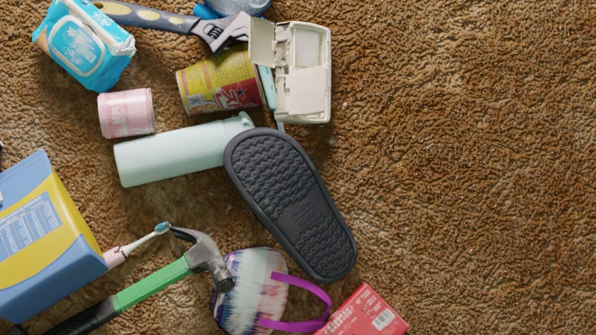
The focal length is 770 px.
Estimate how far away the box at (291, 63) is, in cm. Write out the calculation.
Opposite edges: (289, 21), (289, 123)
Real size across the line of sight ≈ 14.0 cm
Size in the image = 123 − 21 = 102 px
Distance = focal length × real size / size in the image = 770 × 14.0 / 102 = 105.7 cm
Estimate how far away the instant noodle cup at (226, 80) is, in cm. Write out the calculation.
Opposite edges: (180, 94), (258, 73)
Real size across the line of sight ≈ 11.5 cm
Size in the image = √((258 − 180)² + (94 − 73)²) = 81 px
Distance = focal length × real size / size in the image = 770 × 11.5 / 81 = 109.3 cm
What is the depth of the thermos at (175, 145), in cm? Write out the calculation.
Opposite edges: (115, 162), (254, 126)
Real size across the line of sight ≈ 20.7 cm
Size in the image = √((254 − 115)² + (162 − 126)²) = 144 px
Distance = focal length × real size / size in the image = 770 × 20.7 / 144 = 110.7 cm
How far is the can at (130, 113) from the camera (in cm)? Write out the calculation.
Opposite edges: (98, 117), (153, 110)
Real size across the line of sight ≈ 7.9 cm
Size in the image = √((153 − 98)² + (117 − 110)²) = 55 px
Distance = focal length × real size / size in the image = 770 × 7.9 / 55 = 110.6 cm
